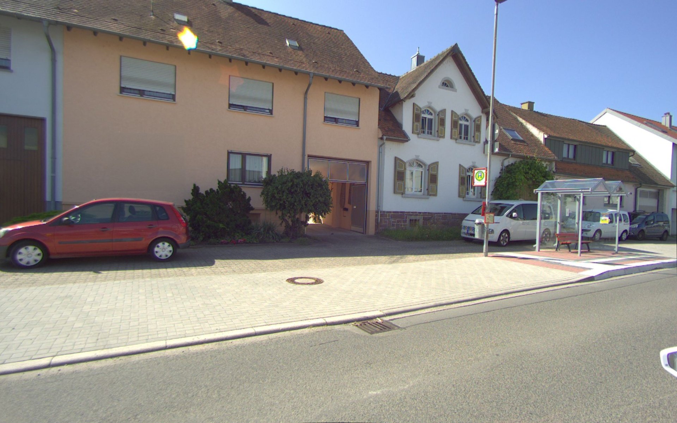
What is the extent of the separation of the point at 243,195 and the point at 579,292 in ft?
32.5

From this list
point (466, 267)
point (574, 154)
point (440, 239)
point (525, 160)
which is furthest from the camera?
point (574, 154)

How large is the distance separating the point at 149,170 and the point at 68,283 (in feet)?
24.2

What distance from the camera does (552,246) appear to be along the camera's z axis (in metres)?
14.8

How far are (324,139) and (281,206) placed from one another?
437 cm

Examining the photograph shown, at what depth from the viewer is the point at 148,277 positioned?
6905 mm

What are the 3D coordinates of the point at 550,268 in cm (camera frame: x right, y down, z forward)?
(570, 142, 946)

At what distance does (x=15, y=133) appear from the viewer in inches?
443

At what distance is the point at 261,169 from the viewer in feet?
48.6

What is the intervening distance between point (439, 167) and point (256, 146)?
31.1ft

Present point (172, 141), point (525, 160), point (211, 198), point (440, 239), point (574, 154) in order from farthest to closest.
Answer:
point (574, 154)
point (525, 160)
point (440, 239)
point (172, 141)
point (211, 198)

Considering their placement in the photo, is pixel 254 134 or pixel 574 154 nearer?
pixel 254 134

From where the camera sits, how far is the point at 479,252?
12092mm

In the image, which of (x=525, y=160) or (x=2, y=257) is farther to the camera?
(x=525, y=160)

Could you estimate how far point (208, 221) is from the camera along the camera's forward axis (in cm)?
1174

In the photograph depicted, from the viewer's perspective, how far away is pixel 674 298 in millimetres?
6662

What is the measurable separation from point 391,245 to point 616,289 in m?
6.83

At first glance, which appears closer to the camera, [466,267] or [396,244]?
[466,267]

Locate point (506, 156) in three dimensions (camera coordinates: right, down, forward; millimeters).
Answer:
(9604, -3217, 20136)

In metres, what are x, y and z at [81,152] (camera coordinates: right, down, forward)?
(-8.77, -2.01, 11.71)

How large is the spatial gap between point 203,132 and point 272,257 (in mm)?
6436

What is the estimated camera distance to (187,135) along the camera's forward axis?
13.0 m

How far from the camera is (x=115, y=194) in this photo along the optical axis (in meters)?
12.2
